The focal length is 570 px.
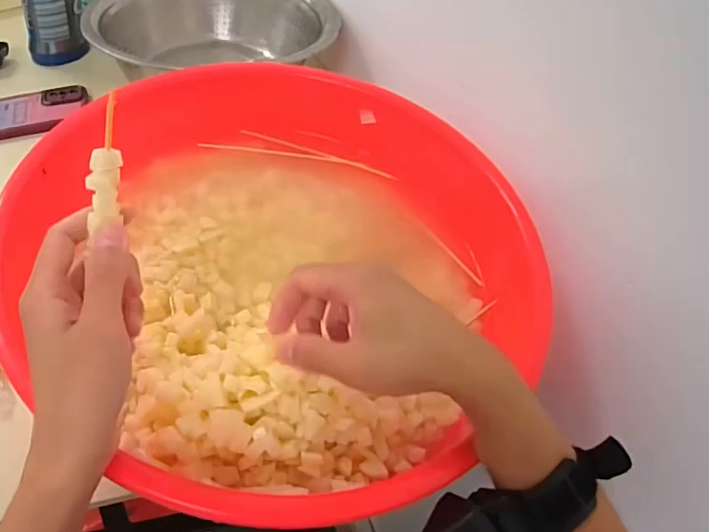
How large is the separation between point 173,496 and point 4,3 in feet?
2.943

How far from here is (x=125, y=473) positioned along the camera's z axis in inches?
9.62

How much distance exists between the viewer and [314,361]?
0.289m

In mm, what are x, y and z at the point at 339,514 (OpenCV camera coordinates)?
(-3, 123, 267)

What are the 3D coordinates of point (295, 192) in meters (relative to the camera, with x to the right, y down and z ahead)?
(-0.051, -0.064, 0.496)

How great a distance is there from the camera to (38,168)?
1.183ft

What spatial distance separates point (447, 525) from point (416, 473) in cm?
3.6

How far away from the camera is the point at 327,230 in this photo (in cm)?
48.0

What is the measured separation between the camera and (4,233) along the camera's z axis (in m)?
0.323

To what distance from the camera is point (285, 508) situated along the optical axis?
260 mm

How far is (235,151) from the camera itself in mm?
510

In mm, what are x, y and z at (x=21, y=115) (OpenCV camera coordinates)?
(-385, -191, 577)

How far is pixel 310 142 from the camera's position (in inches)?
20.85

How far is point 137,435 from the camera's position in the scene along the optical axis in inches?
12.32

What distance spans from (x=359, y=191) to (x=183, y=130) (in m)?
0.170
